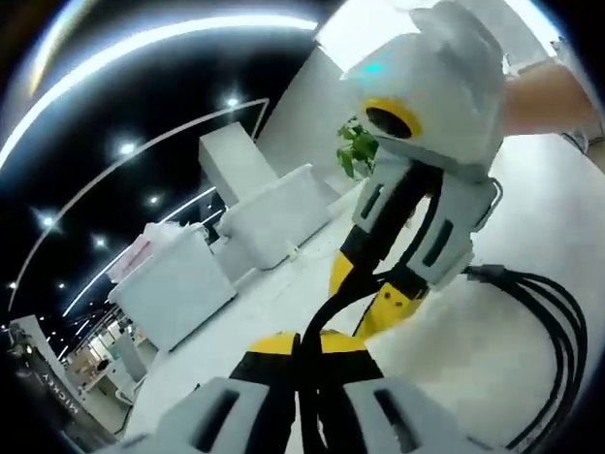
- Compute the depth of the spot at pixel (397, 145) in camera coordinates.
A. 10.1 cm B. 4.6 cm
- A
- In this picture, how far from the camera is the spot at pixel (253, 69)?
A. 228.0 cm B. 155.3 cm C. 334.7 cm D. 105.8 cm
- A
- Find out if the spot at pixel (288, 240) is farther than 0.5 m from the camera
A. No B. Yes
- B
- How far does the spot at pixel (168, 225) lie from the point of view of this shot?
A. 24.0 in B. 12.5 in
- A
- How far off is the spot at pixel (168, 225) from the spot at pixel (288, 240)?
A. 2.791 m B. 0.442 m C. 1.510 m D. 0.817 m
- B
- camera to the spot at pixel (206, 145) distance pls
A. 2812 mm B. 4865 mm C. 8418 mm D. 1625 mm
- A
